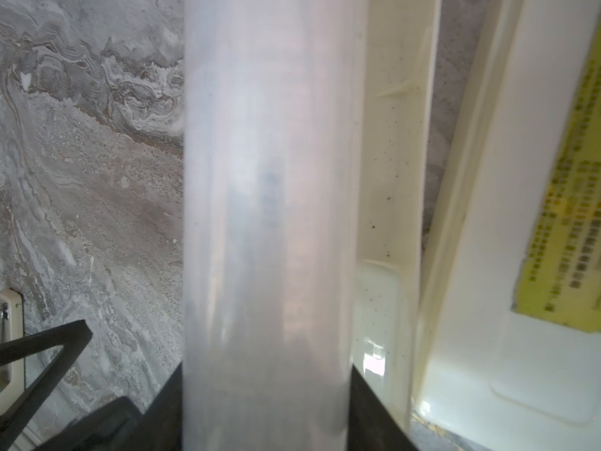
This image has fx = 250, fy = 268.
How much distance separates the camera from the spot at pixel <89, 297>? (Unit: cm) 23.1 centimetres
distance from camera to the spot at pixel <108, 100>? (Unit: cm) 20.2 centimetres
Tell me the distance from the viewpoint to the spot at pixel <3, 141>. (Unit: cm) 25.3 centimetres
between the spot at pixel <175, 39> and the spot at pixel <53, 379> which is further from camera The spot at pixel <175, 39>
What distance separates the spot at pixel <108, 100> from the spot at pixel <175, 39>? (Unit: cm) 8.4 centimetres
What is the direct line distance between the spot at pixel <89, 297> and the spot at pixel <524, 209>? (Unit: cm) 34.3 centimetres
